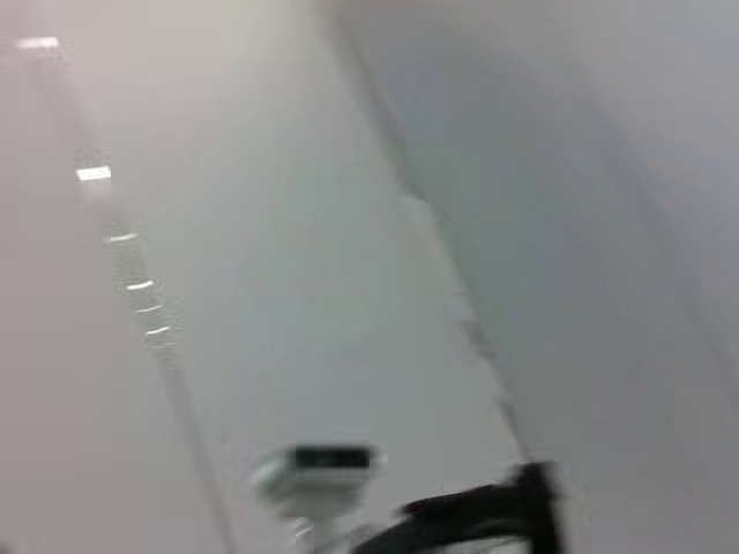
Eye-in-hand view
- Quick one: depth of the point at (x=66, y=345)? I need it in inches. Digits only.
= 34
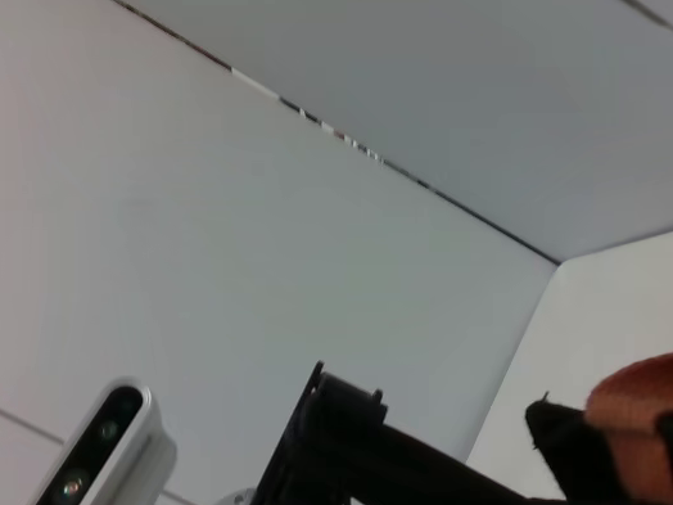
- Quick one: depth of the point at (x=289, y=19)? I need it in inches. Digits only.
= 26
